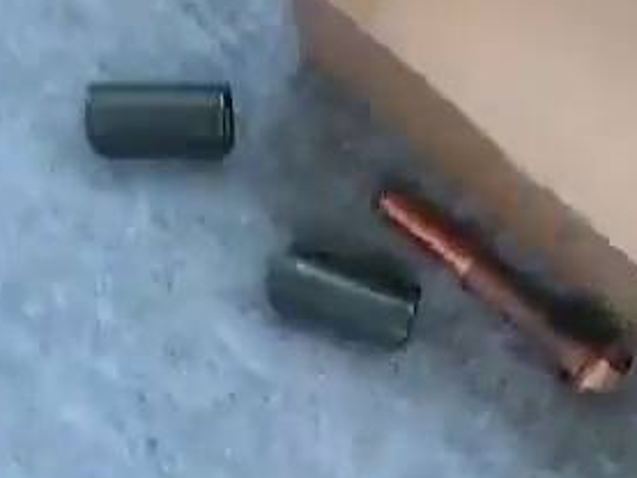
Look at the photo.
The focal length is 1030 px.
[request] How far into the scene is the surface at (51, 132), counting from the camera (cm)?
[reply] around 28.8 centimeters
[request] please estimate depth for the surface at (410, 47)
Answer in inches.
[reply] around 11.0 inches
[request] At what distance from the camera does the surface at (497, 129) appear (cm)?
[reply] around 27.1 centimeters
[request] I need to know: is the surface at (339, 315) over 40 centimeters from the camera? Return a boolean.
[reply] false
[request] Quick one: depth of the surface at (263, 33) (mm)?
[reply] around 289 millimeters
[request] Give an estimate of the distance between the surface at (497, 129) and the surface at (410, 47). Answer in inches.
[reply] around 1.3 inches
